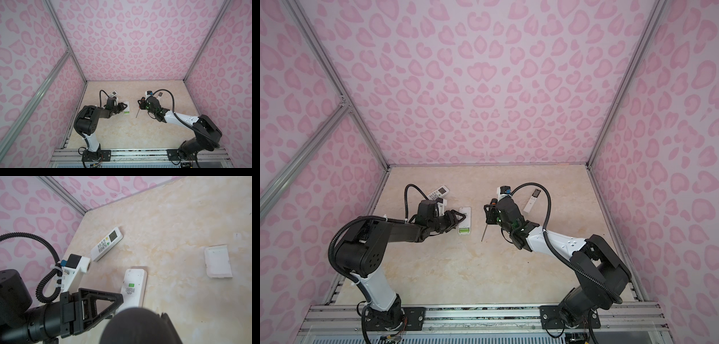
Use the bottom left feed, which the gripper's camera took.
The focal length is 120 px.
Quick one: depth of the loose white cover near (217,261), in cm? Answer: 21.8
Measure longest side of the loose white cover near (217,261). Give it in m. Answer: 0.058
